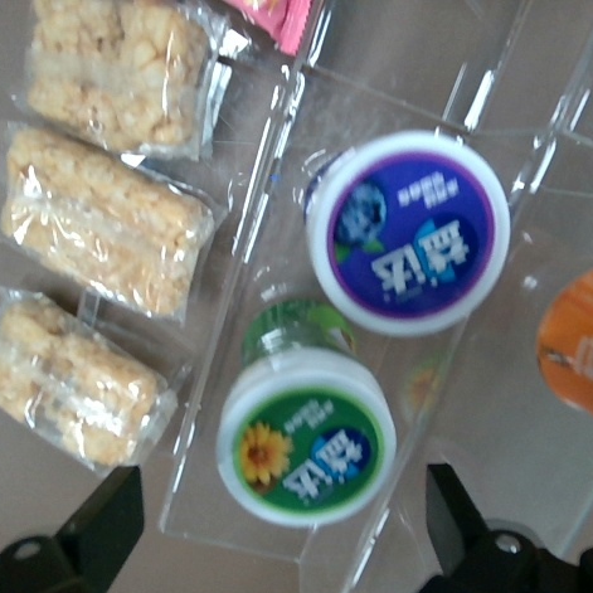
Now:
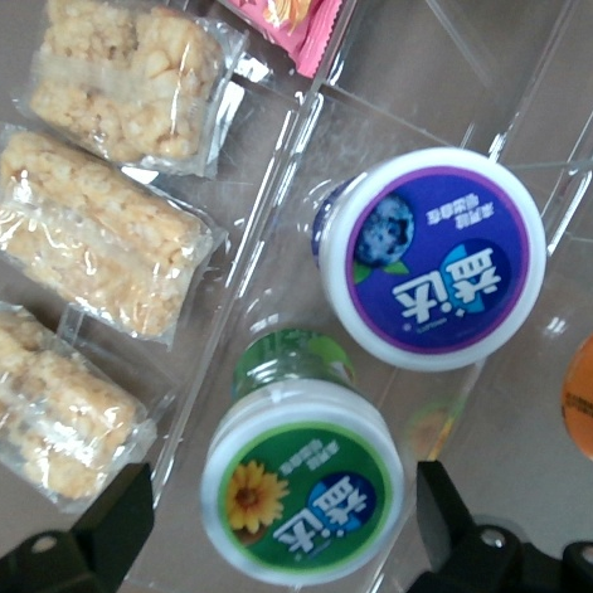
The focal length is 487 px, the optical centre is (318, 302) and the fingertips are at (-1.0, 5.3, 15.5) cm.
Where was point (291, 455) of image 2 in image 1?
[292, 415]
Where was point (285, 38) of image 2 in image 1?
[265, 18]
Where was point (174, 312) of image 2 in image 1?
[184, 291]
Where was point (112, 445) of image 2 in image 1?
[138, 415]
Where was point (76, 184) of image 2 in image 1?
[80, 176]
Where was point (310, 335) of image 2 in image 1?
[309, 304]
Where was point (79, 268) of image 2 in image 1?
[92, 255]
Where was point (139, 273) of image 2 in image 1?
[148, 257]
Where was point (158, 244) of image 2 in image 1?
[163, 229]
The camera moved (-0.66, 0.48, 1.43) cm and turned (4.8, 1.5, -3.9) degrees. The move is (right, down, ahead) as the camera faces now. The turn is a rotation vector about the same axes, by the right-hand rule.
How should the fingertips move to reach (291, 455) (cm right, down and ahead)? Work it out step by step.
Match in image 1: (292, 415)
Lens distortion: small
Without the rotation = (292, 415) rotated by (-4.8, -1.5, 3.9) degrees = (269, 457)
Disparity in x = 269 − 291 = -22 px
Pixels from centre = 269 − 318 = -49 px
Depth = (focal length × move right − pixels from centre × move ahead) ÷ disparity = (487 × (-0.66) − (-49) × 1.43) ÷ (-22) = (-321.42 − (-70.07)) ÷ (-22) = -251.35 ÷ (-22) = 11.4 cm
Right of the camera = (x − centre x) × depth ÷ focal length = (291 − 318) × 11.4 ÷ 487 = -0.6 cm
Down from the camera = (y − centre y) × depth ÷ focal length = (455 − 302) × 11.4 ÷ 487 = 3.6 cm
From the fingertips = (right, down, depth) − fingertips = (-0.6, 3.6, 11.4) − (-1.0, 5.3, 15.5) = (0.4, -1.7, -4.1) cm
Would the fingertips close on that exact spot? no
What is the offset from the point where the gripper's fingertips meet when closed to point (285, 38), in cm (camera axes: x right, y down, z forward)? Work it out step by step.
Match in image 1: (265, 18)
Lens distortion: small
Without the rotation = (265, 18) rotated by (-4.8, -1.5, 3.9) degrees = (272, 66)
Disparity in y = 66 − 38 = 28 px
Pixels from centre = 66 − 302 = -236 px
Depth = (focal length × move down − pixels from centre × move ahead) ÷ disparity = (487 × 0.48 − (-236) × 1.43) ÷ 28 = (233.76 − (-337.48)) ÷ 28 = 571.24 ÷ 28 = 20.4 cm
Right of the camera = (x − centre x) × depth ÷ focal length = (285 − 318) × 20.4 ÷ 487 = -1.4 cm
Down from the camera = (y − centre y) × depth ÷ focal length = (38 − 302) × 20.4 ÷ 487 = -11.1 cm
From the fingertips = (right, down, depth) − fingertips = (-1.4, -11.1, 20.4) − (-1.0, 5.3, 15.5) = (-0.4, -16.4, 4.9) cm
Would the fingertips close on that exact spot? no
